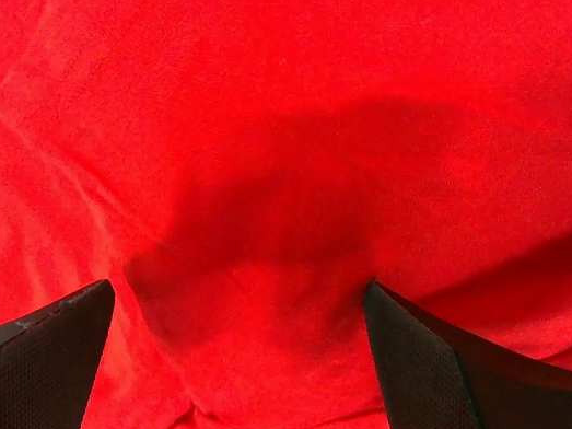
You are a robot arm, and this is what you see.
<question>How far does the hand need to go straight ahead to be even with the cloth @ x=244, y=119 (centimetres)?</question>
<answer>Approx. 3.0 centimetres</answer>
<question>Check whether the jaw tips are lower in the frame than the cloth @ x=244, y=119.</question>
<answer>Yes</answer>
